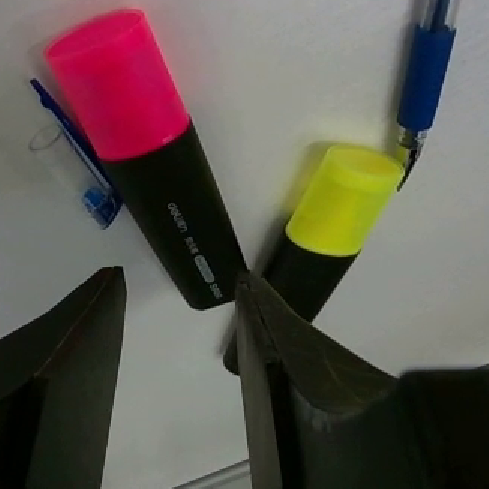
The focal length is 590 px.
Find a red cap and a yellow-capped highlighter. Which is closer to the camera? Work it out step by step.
Red cap: at (108, 63), depth ~ 13.9 cm
Yellow-capped highlighter: at (354, 182), depth ~ 17.3 cm
Depths: 13.9 < 17.3
Closer to the camera: red cap
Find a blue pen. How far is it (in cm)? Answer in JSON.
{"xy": [434, 33], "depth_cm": 15.6}
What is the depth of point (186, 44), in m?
0.154
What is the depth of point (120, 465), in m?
0.286
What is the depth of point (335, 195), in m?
0.177
